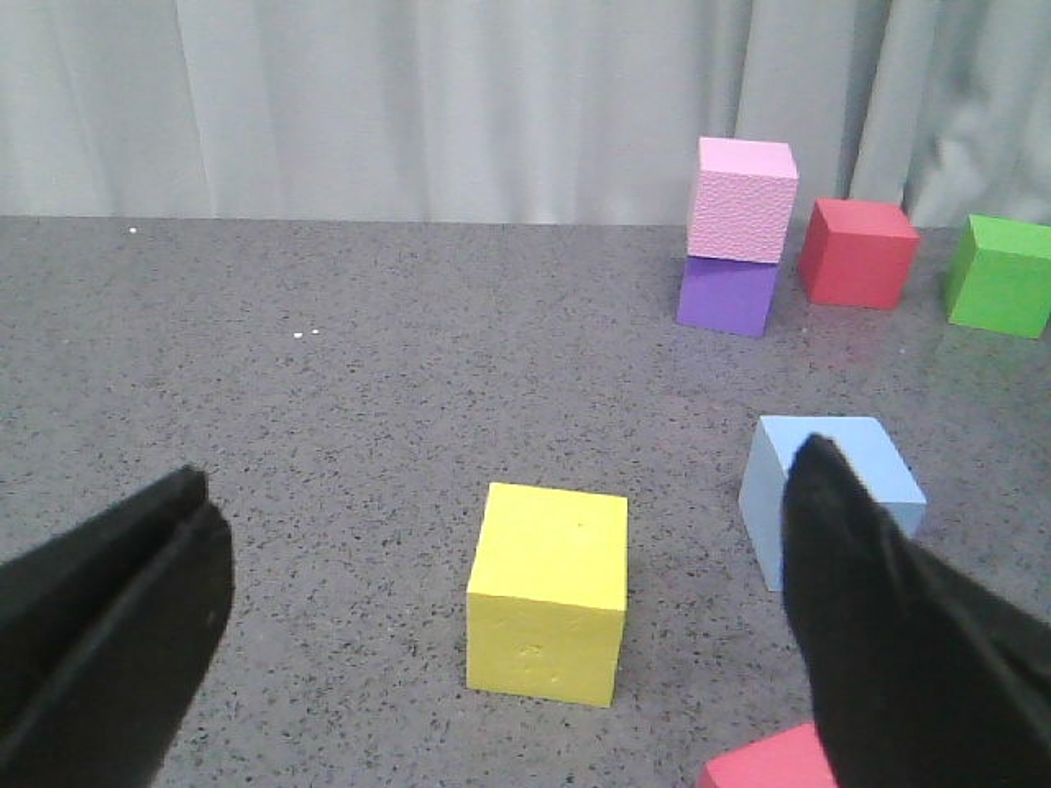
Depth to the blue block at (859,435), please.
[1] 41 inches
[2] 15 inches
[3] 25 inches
[2]
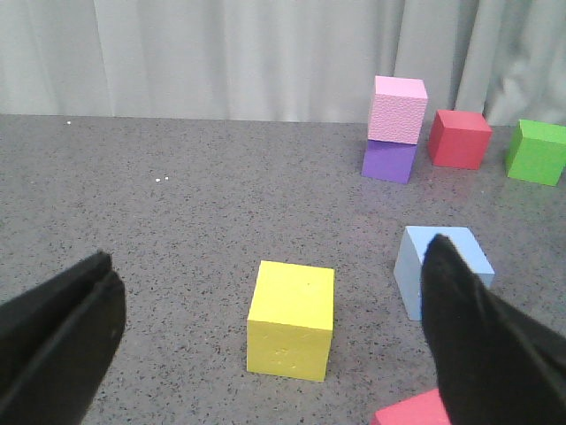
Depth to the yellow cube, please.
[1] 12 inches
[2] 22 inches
[1]
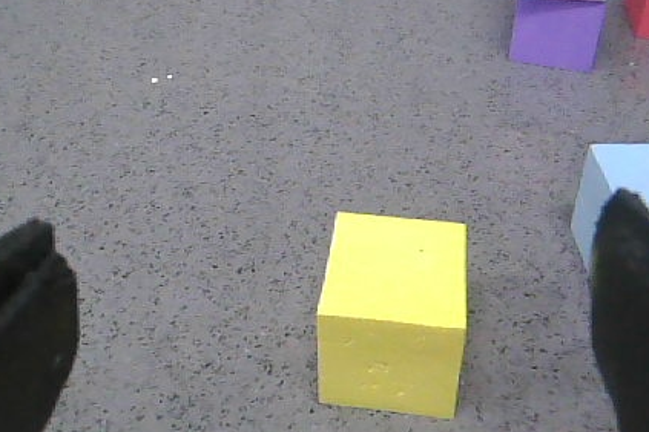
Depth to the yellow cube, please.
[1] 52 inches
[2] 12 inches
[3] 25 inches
[2]
